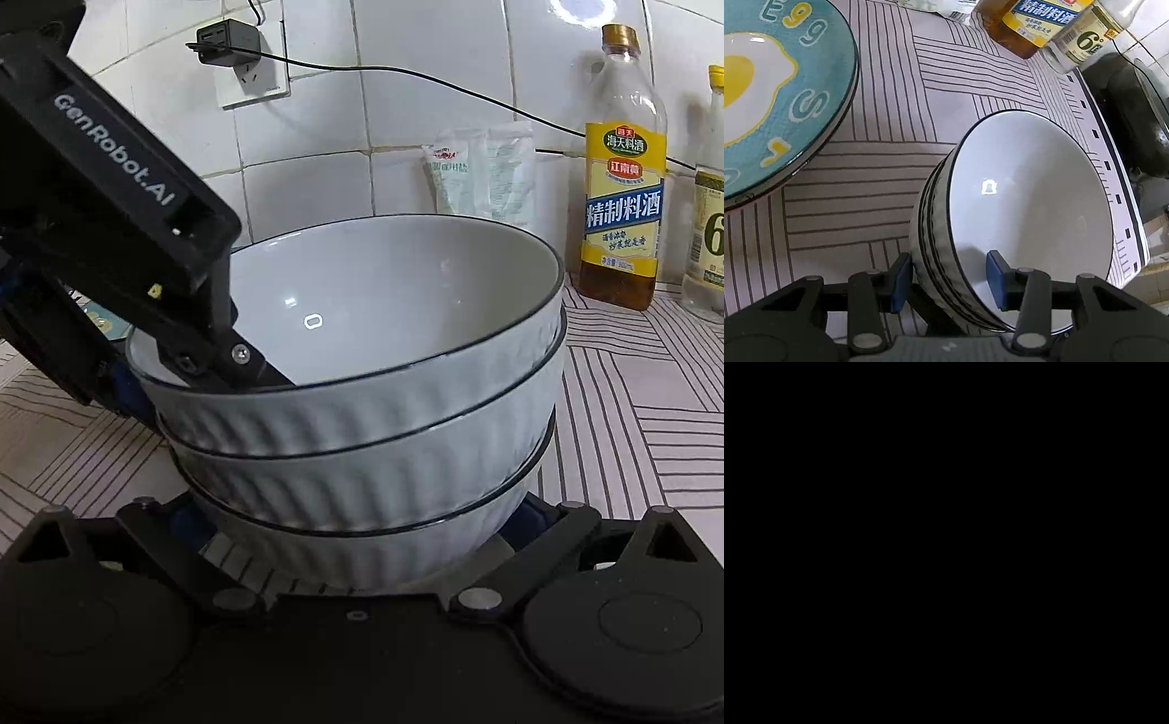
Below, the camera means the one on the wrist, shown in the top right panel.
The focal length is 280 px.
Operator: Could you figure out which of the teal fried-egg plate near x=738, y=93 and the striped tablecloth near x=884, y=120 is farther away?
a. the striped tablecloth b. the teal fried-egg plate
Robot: a.
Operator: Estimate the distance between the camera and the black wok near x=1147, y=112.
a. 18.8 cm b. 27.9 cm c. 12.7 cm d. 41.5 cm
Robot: d.
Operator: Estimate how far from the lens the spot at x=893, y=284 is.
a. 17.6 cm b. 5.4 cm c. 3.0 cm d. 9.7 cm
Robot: d.
